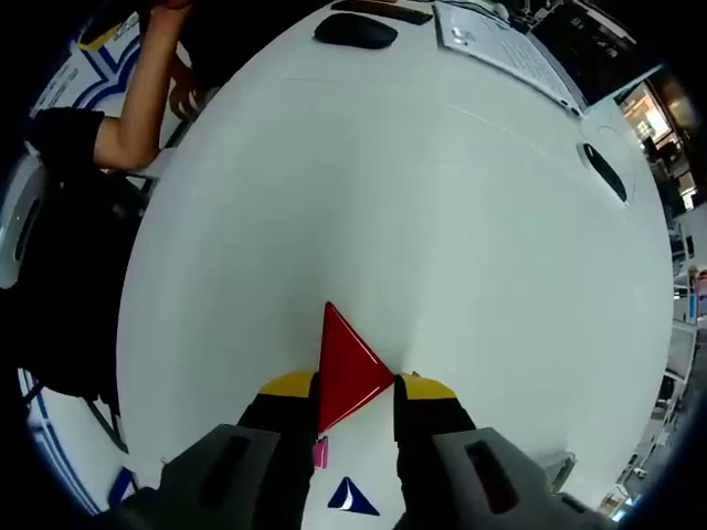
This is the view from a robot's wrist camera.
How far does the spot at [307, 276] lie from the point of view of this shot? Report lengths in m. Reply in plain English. The depth of the spot at [307, 276] is 0.132 m.
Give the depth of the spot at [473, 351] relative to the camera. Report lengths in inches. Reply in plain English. From where the picture was taken, the spot at [473, 351] is about 5.0 in away.
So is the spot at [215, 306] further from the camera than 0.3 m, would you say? No.
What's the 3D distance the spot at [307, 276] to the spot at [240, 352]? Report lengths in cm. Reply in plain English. A string stretched from the spot at [307, 276] to the spot at [240, 352] would measure 6.4 cm.
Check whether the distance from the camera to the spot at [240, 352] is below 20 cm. Yes.
